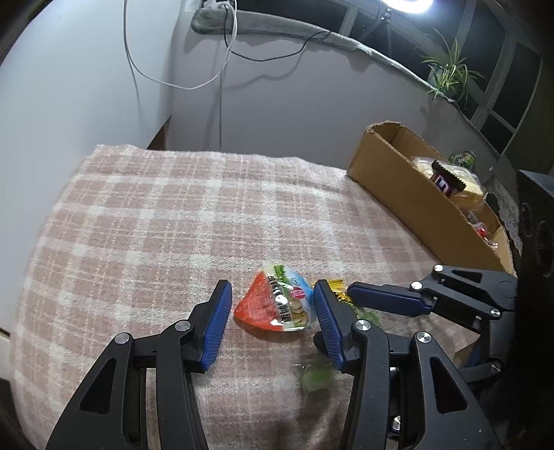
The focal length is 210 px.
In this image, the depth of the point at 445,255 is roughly 7.0 inches.
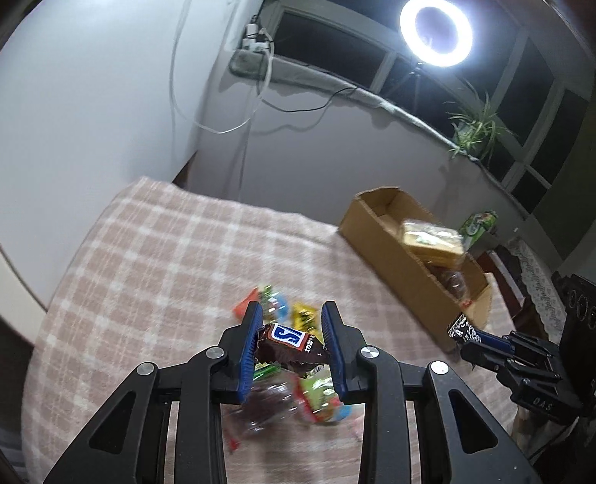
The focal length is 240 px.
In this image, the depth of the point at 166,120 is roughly 13.6 inches.
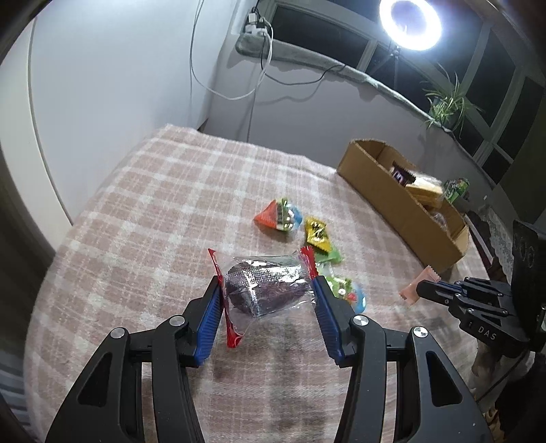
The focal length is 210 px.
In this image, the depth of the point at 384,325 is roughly 6.8 inches.
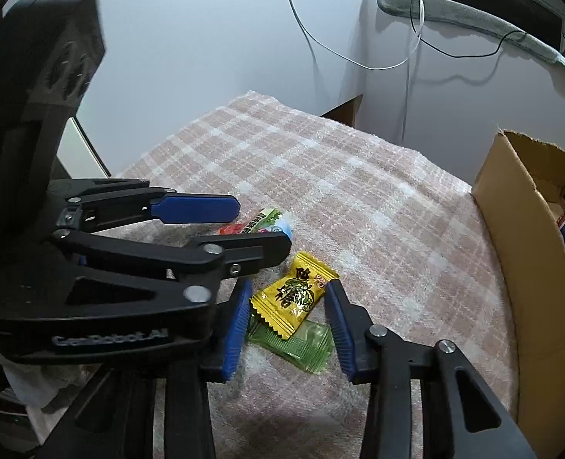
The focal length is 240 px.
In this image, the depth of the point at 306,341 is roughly 4.3 inches.
